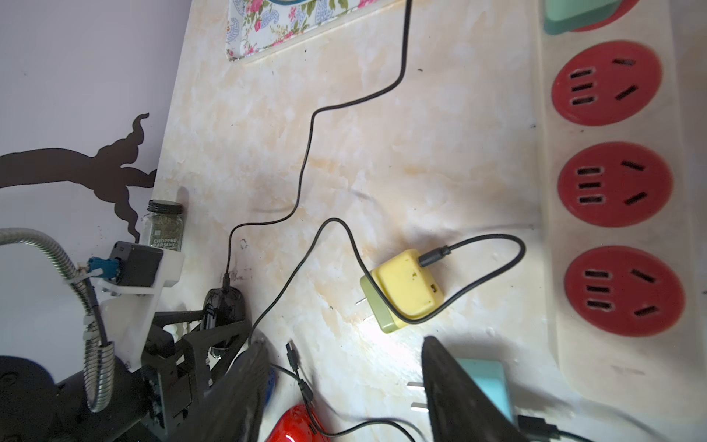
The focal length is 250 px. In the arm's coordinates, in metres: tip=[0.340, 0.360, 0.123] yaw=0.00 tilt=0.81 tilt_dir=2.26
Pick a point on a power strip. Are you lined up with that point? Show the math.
Power strip: at (548, 230)
Spot straight below the gripper: (416, 309)
Offset right in the image ≈ 0.071 m
Offset up in the image ≈ 0.048 m
Image right, in the arm's axes = (cos(yaw), sin(yaw)) = (cos(0.00), sin(0.00)) = (1.000, 0.000)
Image up, in the arm's axes = (-sin(yaw), cos(yaw)) = (0.000, 1.000)
Move = offset right * image right + offset up * image up = 0.071 * (1.000, 0.000) + 0.048 * (0.000, 1.000) = (0.071, 0.048) m
Goal = tip + move = (0.340, 0.360) + (0.071, 0.048) = (0.411, 0.408) m
Length of the move = sqrt(0.071^2 + 0.048^2) = 0.086 m
Lined up (within 0.02 m)? 0.086 >= 0.02, so no
